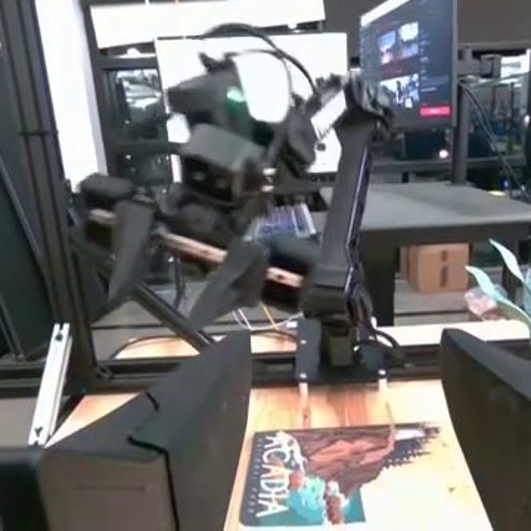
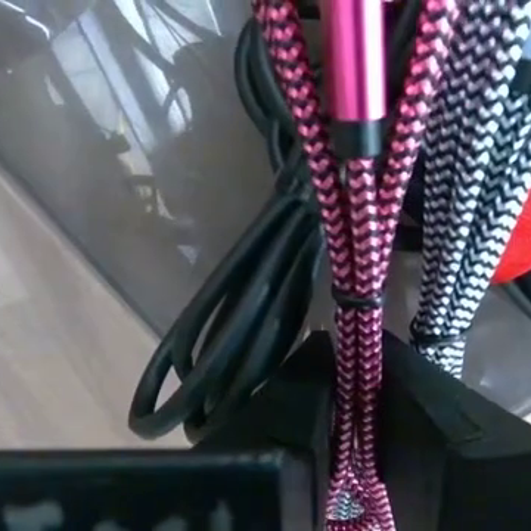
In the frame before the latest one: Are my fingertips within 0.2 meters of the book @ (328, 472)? no
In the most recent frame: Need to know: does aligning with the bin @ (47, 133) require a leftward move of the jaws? yes
